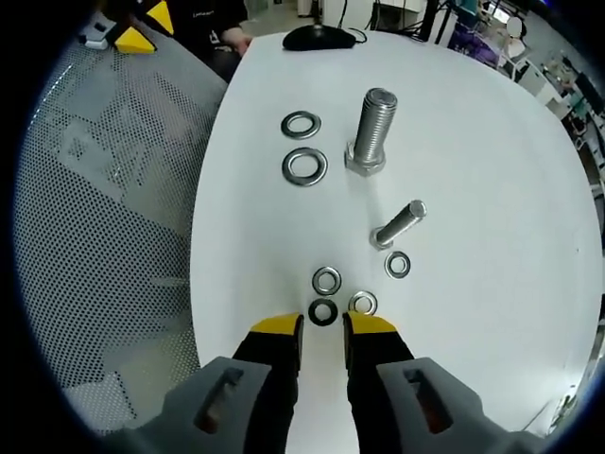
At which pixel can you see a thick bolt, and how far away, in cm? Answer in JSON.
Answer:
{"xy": [371, 130], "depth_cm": 10.8}

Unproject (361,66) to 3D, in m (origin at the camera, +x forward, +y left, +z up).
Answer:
(0.194, -0.062, 0.210)

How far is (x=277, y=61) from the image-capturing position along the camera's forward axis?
0.678ft

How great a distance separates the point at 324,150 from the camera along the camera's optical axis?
15.6 centimetres

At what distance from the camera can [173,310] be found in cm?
14.1

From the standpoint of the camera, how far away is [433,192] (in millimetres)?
142

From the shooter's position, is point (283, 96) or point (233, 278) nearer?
point (233, 278)

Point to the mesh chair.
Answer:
(104, 189)

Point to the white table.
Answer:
(492, 170)

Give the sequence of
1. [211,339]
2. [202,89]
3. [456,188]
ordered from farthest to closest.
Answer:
[202,89]
[456,188]
[211,339]

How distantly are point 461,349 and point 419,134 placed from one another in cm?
19.8

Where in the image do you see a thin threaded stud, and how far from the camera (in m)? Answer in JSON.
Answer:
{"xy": [397, 225], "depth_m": 0.094}

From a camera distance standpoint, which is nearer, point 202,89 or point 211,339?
point 211,339

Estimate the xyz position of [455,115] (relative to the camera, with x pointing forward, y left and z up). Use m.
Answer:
(0.168, -0.170, 0.134)

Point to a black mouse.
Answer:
[319, 36]

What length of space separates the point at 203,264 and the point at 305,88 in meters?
0.202

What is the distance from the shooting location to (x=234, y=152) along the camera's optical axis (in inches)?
6.34

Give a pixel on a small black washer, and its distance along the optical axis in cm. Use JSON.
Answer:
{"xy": [323, 311], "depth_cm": 12.3}

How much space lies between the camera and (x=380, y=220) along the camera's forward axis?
138 millimetres

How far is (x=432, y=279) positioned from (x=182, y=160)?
25.3 centimetres

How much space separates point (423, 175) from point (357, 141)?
0.067 metres

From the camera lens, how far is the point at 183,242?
16.5 cm

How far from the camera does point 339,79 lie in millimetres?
184
